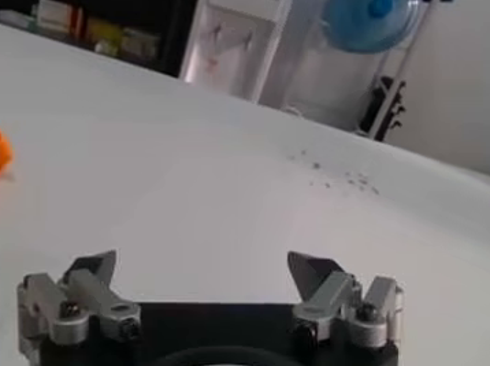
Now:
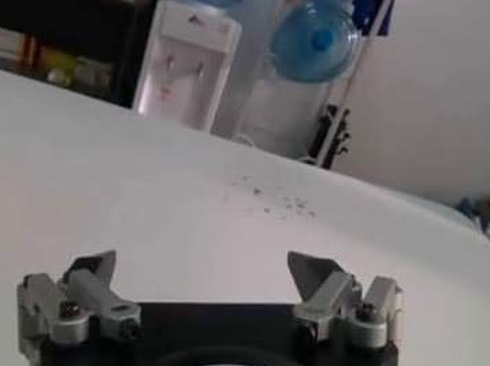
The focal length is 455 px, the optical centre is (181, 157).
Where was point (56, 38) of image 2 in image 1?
[103, 9]
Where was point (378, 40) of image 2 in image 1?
[441, 6]
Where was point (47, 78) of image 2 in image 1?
[93, 48]
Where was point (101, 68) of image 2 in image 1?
[148, 39]
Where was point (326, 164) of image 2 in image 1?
[379, 138]
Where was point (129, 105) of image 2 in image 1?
[176, 75]
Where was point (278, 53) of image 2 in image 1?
[331, 22]
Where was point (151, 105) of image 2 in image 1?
[198, 76]
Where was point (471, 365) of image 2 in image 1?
out of view
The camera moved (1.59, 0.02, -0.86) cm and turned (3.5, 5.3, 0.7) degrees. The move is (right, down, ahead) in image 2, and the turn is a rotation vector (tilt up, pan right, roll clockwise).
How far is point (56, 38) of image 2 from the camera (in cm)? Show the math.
Same point in image 1: (103, 9)
Lens distortion: small
Without the rotation = (103, 9) rotated by (-3.5, -5.3, -0.7) degrees = (59, 38)
Parallax in x = 59 - 56 = 3 px, too small to triangulate
Depth ≈ 190.1 cm
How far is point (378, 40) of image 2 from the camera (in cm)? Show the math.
Same point in image 1: (441, 6)
Lens distortion: small
Without the rotation = (441, 6) rotated by (-3.5, -5.3, -0.7) degrees = (382, 40)
Parallax in x = 382 - 378 = 4 px, too small to triangulate
Depth ≈ 179.3 cm
